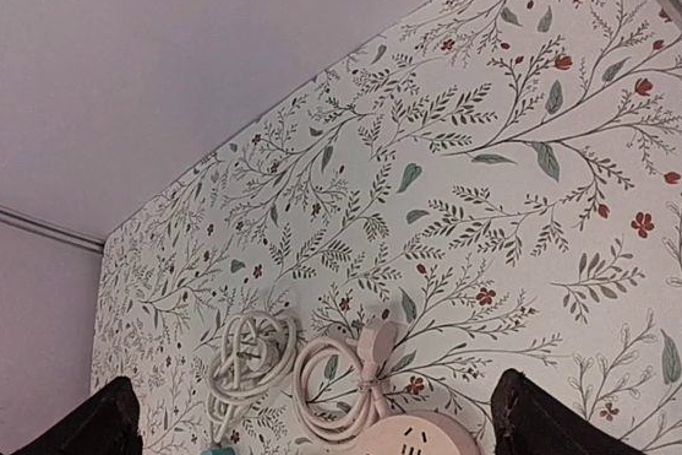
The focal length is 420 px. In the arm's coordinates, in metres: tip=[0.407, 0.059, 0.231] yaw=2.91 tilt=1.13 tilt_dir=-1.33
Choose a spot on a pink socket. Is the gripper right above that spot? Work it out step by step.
Pink socket: pixel (420, 454)
Spot straight below the gripper: (544, 376)
Offset right in the image ≈ -0.086 m
Offset up in the image ≈ -0.044 m
Image right, in the arm's axes = (cos(yaw), sin(yaw)) = (cos(2.91), sin(2.91)) = (-0.973, 0.230)
Image up, in the arm's axes = (-sin(yaw), cos(yaw)) = (-0.230, -0.973)
Move = offset right · image right + offset up · image up = -0.086 · (-0.973, 0.230) + (-0.044) · (-0.230, -0.973) = (0.094, 0.023) m
Goal = tip + move = (0.407, 0.059) + (0.094, 0.023) = (0.501, 0.082) m
Distance to move = √(0.094² + 0.023²) = 0.097 m
Lined up (within 0.02 m)? 0.097 ≥ 0.02, so no
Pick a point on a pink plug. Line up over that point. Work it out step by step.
Pink plug: pixel (377, 339)
Spot straight below the gripper: (544, 376)
Offset right in the image ≈ -0.115 m
Offset up in the image ≈ 0.047 m
Image right, in the arm's axes = (cos(yaw), sin(yaw)) = (cos(2.91), sin(2.91)) = (-0.973, 0.230)
Image up, in the arm's axes = (-sin(yaw), cos(yaw)) = (-0.230, -0.973)
Move = offset right · image right + offset up · image up = -0.115 · (-0.973, 0.230) + 0.047 · (-0.230, -0.973) = (0.101, -0.072) m
Goal = tip + move = (0.407, 0.059) + (0.101, -0.072) = (0.508, -0.013) m
Distance to move = √(0.101² + (-0.072)²) = 0.124 m
Lined up to begin with (within 0.02 m)? 0.124 ≥ 0.02, so no
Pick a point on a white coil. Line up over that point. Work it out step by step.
White coil: pixel (247, 355)
Spot straight below the gripper: (544, 376)
Offset right in the image ≈ -0.311 m
Offset up in the image ≈ 0.053 m
Image right, in the arm's axes = (cos(yaw), sin(yaw)) = (cos(2.91), sin(2.91)) = (-0.973, 0.230)
Image up, in the arm's axes = (-sin(yaw), cos(yaw)) = (-0.230, -0.973)
Move = offset right · image right + offset up · image up = -0.311 · (-0.973, 0.230) + 0.053 · (-0.230, -0.973) = (0.290, -0.123) m
Goal = tip + move = (0.407, 0.059) + (0.290, -0.123) = (0.697, -0.064) m
Distance to move = √(0.290² + (-0.123)²) = 0.315 m
Lined up to begin with (within 0.02 m)? 0.315 ≥ 0.02, so no
